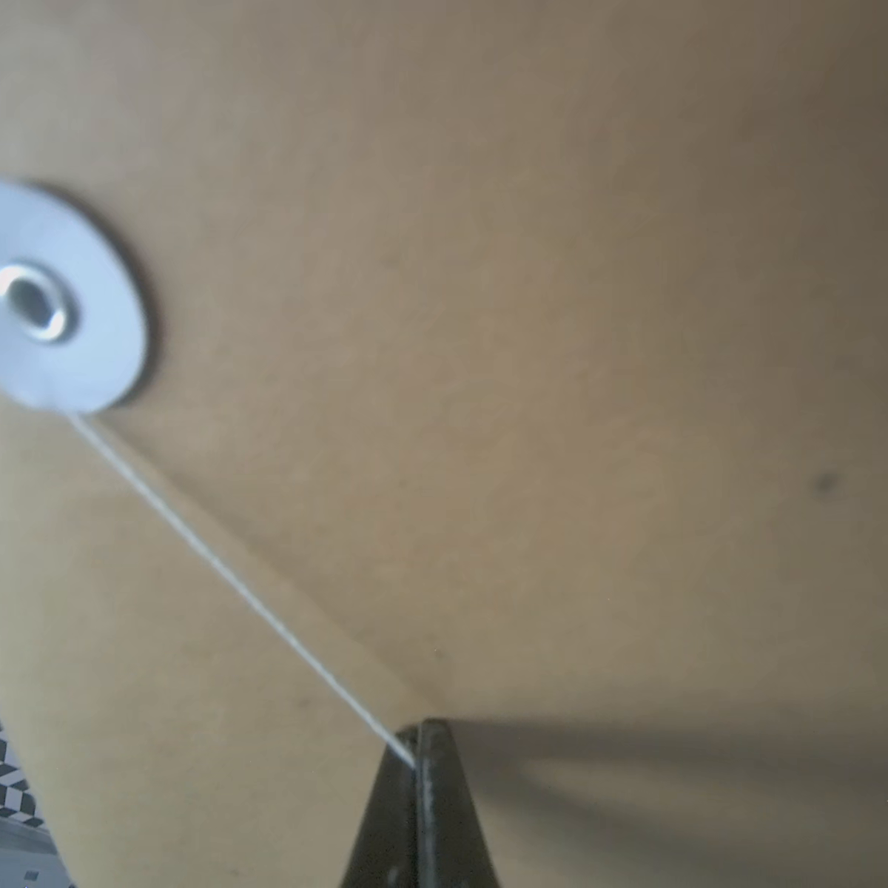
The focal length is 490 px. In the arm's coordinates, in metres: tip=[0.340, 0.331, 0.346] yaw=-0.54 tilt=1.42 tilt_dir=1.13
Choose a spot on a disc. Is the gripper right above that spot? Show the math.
Disc: pixel (34, 297)
Spot straight below the gripper: (407, 748)
Error right in the picture ≈ -0.001 m
Error up in the picture ≈ 0.018 m
Picture right, in the arm's axes = (cos(yaw), sin(yaw)) = (cos(-0.54), sin(-0.54)) = (0.858, -0.514)
Picture up, in the arm's axes = (-sin(yaw), cos(yaw)) = (0.514, 0.858)
Move = error right × picture right + error up × picture up = -0.001 × (0.858, -0.514) + 0.018 × (0.514, 0.858) = (0.008, 0.016) m
New position = tip + move = (0.340, 0.331) + (0.008, 0.016) = (0.348, 0.347) m
Length of the move = √(0.008² + 0.016²) = 0.018 m
Lined up (within 0.02 m)? 0.018 < 0.02, so yes
